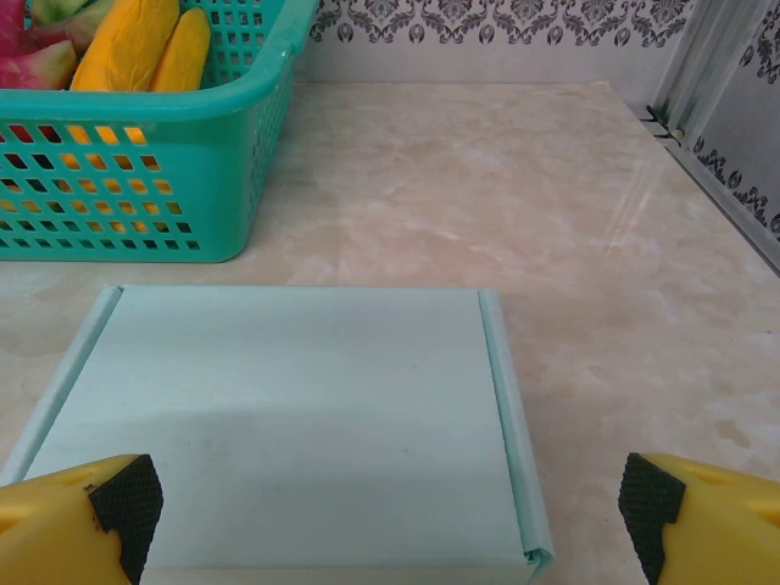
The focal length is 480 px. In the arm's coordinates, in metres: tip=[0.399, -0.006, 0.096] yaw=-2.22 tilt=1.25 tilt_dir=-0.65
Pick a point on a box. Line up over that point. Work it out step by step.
Box: at (334, 433)
Spot straight below the gripper: (390, 551)
Gap right in the picture ≈ -0.017 m
Gap up in the picture ≈ 0.034 m
Picture right, in the arm's axes = (cos(yaw), sin(yaw)) = (cos(-2.22), sin(-2.22)) = (-0.605, -0.797)
Picture up, in the arm's axes = (-sin(yaw), cos(yaw)) = (0.797, -0.605)
Move = gap right · picture right + gap up · picture up = -0.017 · (-0.605, -0.797) + 0.034 · (0.797, -0.605) = (0.037, -0.007) m
Target = tip + move = (0.399, -0.006) + (0.037, -0.007) = (0.436, -0.013) m
Length of the move = √(0.037² + (-0.007)²) = 0.038 m
Already lined up (within 0.02 m)? 0.038 ≥ 0.02, so no
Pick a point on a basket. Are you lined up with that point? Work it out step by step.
Basket: at (137, 177)
Spot straight below the gripper: (390, 551)
Gap right in the picture ≈ -0.105 m
Gap up in the picture ≈ 0.135 m
Picture right, in the arm's axes = (cos(yaw), sin(yaw)) = (cos(-2.22), sin(-2.22)) = (-0.605, -0.797)
Picture up, in the arm's axes = (-sin(yaw), cos(yaw)) = (0.797, -0.605)
Move = gap right · picture right + gap up · picture up = -0.105 · (-0.605, -0.797) + 0.135 · (0.797, -0.605) = (0.171, 0.002) m
Target = tip + move = (0.399, -0.006) + (0.171, 0.002) = (0.570, -0.004) m
Length of the move = √(0.171² + 0.002²) = 0.171 m
Lined up (within 0.02 m)? 0.171 ≥ 0.02, so no
